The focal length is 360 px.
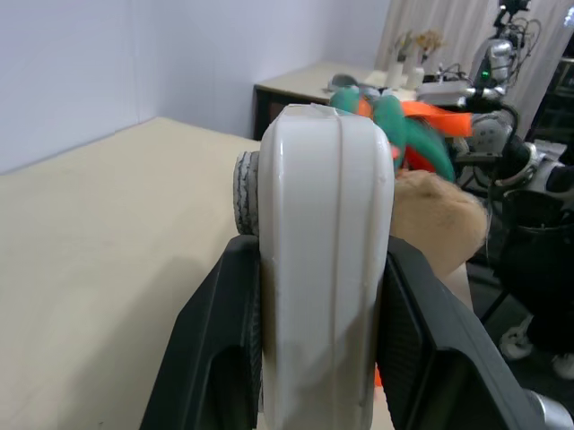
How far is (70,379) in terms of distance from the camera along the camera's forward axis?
0.301m

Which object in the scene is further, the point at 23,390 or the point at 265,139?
the point at 23,390

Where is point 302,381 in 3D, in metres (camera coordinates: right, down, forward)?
(0.003, 0.035, 0.074)

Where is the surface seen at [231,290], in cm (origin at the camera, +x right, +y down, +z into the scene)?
(-1.0, 1.4, 6.5)

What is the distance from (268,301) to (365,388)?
2.8 centimetres

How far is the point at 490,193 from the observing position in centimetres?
41.8

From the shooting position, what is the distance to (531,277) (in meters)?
0.787

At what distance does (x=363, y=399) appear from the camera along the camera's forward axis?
7.6 centimetres

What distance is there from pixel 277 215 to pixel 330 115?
26 mm

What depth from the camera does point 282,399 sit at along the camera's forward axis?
0.249ft

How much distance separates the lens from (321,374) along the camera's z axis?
0.074 meters

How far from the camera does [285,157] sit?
69 mm

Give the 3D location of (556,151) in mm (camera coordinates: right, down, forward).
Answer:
(326, -79, 424)

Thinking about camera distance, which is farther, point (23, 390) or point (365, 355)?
point (23, 390)

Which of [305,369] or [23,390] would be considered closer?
[305,369]

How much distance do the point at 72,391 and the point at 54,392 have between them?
0.014 meters

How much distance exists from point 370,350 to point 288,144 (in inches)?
1.78

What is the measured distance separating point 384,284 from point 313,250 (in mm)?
17

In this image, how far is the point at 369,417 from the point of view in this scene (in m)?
0.079

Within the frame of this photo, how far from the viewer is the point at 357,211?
6.8 cm

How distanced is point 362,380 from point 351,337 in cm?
1.1
